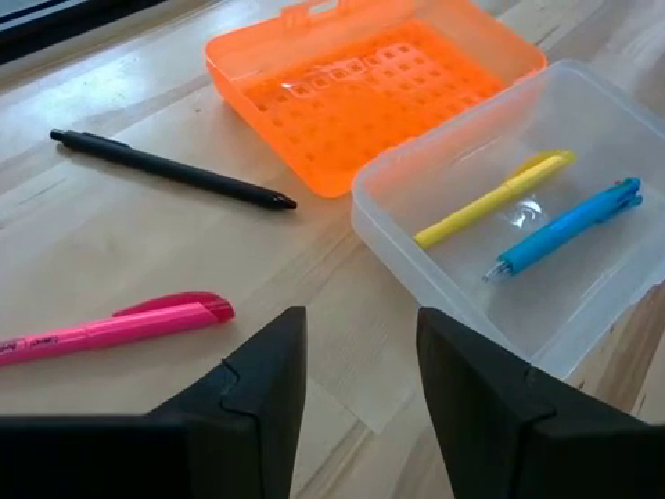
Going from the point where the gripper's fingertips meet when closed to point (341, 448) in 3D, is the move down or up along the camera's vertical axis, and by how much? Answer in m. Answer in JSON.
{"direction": "down", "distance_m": 0.064}

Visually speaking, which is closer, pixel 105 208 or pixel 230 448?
pixel 230 448

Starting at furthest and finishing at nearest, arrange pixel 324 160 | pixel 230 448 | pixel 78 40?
pixel 78 40
pixel 324 160
pixel 230 448

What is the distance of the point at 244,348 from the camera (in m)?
0.08

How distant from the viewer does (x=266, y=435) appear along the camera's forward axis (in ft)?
0.22

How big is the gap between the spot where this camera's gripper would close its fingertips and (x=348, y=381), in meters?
0.10

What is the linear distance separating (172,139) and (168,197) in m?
0.04

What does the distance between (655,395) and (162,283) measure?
0.25 metres

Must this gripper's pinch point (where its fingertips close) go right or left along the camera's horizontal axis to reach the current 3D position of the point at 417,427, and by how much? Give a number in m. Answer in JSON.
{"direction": "right", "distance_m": 0.029}

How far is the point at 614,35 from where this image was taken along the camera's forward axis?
0.43m

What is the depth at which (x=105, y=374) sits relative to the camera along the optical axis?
190mm

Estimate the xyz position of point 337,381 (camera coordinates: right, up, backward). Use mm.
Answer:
(2, -60, -205)

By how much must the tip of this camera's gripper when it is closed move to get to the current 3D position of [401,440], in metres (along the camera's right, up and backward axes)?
(0.021, -0.063, -0.085)

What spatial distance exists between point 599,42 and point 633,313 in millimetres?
290

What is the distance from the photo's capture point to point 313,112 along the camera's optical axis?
29.6cm

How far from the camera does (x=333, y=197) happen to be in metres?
0.26

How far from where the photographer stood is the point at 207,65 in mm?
280

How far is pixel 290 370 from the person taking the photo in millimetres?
80

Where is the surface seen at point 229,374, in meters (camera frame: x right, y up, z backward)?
(-0.016, -0.020, -0.071)

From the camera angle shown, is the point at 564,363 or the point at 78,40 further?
the point at 78,40

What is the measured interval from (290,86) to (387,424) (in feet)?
0.73

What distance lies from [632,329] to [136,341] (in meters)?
0.26

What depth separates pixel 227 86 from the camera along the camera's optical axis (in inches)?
10.92

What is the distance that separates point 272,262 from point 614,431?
19.9 cm

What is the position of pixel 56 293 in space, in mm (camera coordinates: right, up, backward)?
(-129, -20, -207)

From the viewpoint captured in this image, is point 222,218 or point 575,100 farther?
point 575,100

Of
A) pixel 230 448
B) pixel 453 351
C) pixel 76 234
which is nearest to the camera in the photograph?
pixel 230 448
